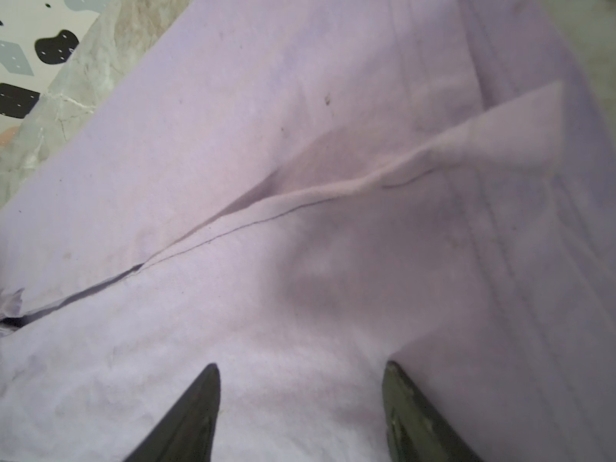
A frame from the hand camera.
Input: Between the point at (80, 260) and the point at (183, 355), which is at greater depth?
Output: the point at (80, 260)
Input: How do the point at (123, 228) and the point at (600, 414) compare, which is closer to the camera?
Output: the point at (600, 414)
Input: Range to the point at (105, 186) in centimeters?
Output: 19.3 centimeters
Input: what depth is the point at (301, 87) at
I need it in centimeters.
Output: 11.7 centimeters
